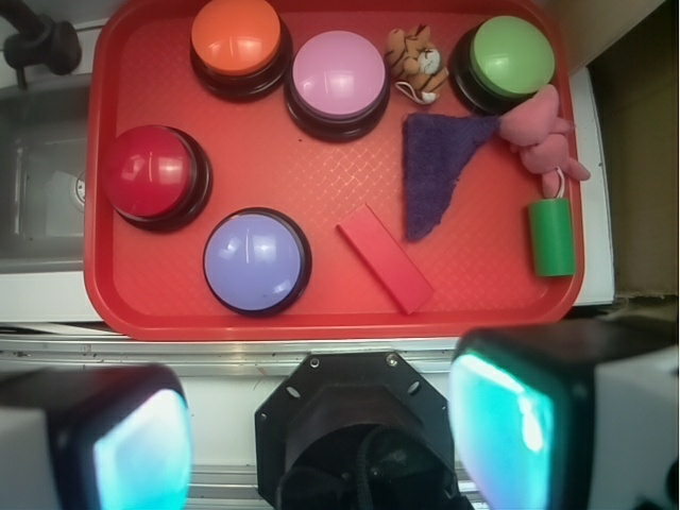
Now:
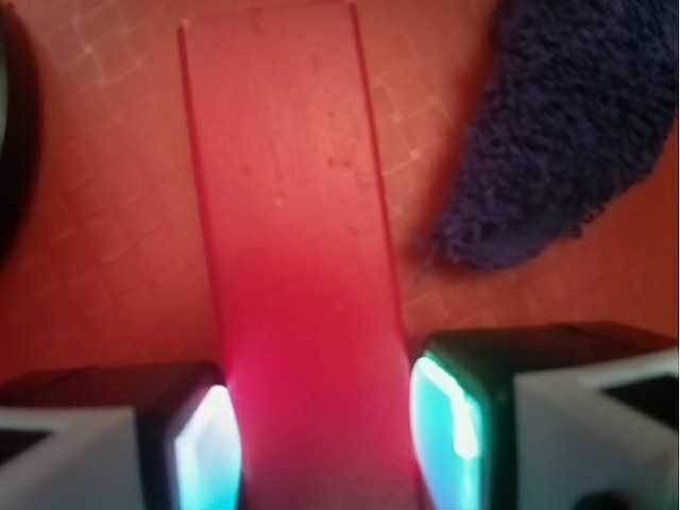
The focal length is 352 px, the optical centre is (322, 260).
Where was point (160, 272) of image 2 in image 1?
[349, 265]
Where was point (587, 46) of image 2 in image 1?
[424, 186]
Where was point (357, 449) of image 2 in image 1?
[406, 287]
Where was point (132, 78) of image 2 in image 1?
[326, 224]
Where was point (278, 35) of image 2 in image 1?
[357, 204]
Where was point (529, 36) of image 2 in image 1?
[411, 190]
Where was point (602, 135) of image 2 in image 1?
[432, 204]
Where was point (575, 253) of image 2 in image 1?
[442, 227]
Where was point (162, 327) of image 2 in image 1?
[353, 277]
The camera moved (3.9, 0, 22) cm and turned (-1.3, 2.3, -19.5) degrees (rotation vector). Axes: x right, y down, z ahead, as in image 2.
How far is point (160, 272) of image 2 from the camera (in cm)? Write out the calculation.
Same point in image 1: (349, 265)
Lens distortion: small
With the camera's turn undone = (349, 265) rotated by (1.3, -2.3, 19.5) degrees = (333, 263)
Shift in x = 333 - 160 = 173 px
Pixels from centre = 333 - 322 = 11 px
Depth = (focal length * move right - pixels from centre * move ahead) / shift = (352 * 3.9 - 11 * 22) / 173 = (1372.8 - 242) / 173 = 1130.8 / 173 = 6.5 cm
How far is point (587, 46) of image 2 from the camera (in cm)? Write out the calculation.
Same point in image 1: (424, 186)
Lens distortion: too large to triangulate
Depth by eye ≈ 5.3 cm
